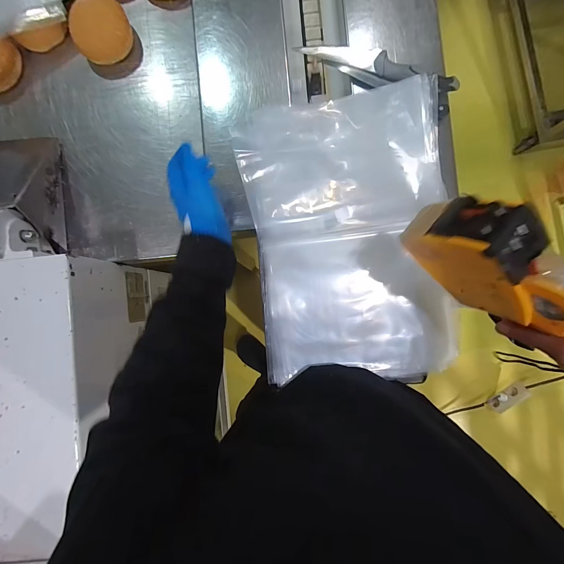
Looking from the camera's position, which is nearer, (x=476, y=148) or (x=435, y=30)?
(x=435, y=30)

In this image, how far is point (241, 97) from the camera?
498mm

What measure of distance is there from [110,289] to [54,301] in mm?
96

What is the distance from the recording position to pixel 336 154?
18.02 inches

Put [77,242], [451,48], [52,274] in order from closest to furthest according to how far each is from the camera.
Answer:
[52,274] < [77,242] < [451,48]

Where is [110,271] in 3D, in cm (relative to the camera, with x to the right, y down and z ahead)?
(-30.7, -1.9, 52.7)

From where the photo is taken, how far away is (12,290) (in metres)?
0.426

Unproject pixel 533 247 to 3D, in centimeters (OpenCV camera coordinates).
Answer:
(21.8, -3.0, 25.5)

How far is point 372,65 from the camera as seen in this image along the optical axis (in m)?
0.474

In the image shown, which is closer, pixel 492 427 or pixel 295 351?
pixel 295 351

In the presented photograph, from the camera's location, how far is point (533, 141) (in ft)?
4.124

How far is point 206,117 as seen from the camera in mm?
496

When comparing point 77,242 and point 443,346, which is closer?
point 443,346

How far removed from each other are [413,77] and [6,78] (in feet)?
2.315

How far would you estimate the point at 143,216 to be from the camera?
547 millimetres

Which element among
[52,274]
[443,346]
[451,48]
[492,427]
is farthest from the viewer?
[451,48]

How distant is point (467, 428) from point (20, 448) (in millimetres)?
1599

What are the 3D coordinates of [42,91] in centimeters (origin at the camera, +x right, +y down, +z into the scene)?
(-44.7, -35.6, 54.9)

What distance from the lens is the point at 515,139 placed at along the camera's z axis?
1.371 m

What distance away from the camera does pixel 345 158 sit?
0.455 meters

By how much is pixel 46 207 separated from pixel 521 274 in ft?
2.176

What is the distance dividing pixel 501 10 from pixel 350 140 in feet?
5.329

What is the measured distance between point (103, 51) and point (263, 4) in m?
0.298
